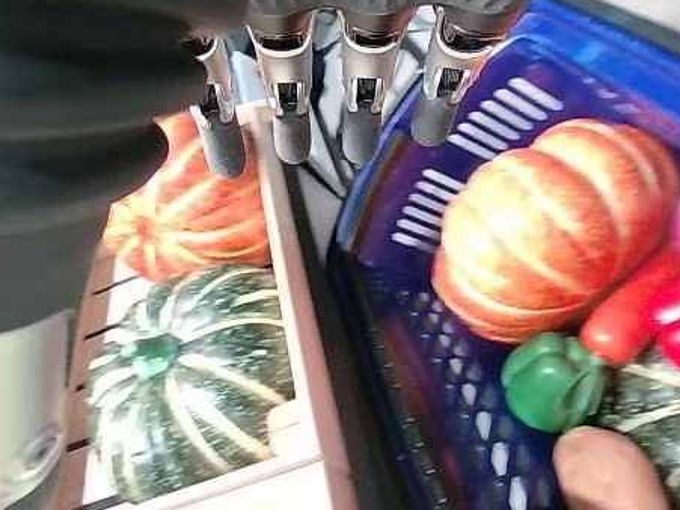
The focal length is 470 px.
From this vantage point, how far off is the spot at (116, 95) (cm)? In this image, the depth of the spot at (116, 95) is roughly 6.3 centimetres.
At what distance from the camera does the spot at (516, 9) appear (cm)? In camera coordinates, the spot at (516, 9) has a depth of 10.6 centimetres.
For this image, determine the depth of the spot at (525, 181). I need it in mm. The spot at (525, 181) appears at a camera distance of 392 millimetres.
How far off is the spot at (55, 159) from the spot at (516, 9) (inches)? The real-world distance between the spot at (516, 9) and the spot at (55, 159) is approximately 3.8 inches.
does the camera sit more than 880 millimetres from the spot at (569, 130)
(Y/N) N
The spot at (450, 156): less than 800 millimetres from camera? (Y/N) Y
